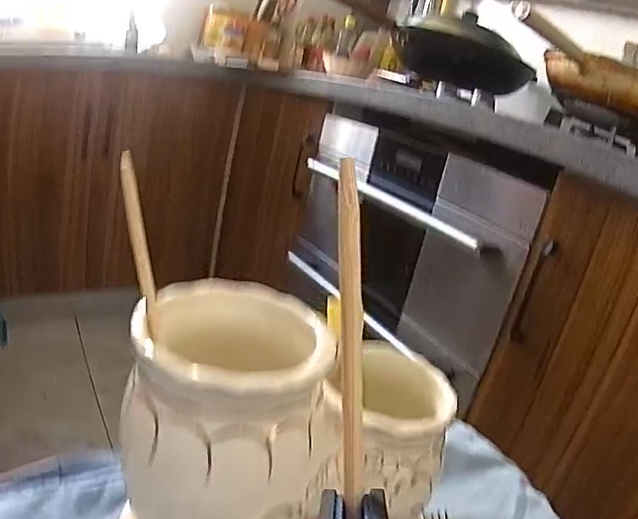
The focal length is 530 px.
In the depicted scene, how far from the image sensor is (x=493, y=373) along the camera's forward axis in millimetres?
718

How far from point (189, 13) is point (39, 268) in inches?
42.31

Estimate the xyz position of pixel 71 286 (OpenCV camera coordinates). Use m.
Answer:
(-0.733, 0.048, 1.444)

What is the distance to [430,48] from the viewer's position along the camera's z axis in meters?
1.083

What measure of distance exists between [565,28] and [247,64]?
0.842 meters

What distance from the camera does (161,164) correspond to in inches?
57.35

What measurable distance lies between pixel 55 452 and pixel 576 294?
102.1 centimetres

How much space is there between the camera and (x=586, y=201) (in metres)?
0.601

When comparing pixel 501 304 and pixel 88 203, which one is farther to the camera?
pixel 88 203

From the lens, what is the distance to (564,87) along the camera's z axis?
84.4 centimetres

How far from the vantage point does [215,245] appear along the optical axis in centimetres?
164.2

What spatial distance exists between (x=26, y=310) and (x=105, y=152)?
0.511 metres

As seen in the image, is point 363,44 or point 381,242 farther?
point 363,44

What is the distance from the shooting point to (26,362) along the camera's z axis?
122.9 centimetres

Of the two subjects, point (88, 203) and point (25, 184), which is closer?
point (25, 184)

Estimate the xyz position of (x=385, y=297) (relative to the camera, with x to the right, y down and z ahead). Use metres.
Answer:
(0.119, 0.067, 0.937)

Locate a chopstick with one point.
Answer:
(351,420)

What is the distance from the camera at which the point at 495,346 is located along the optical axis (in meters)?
0.718
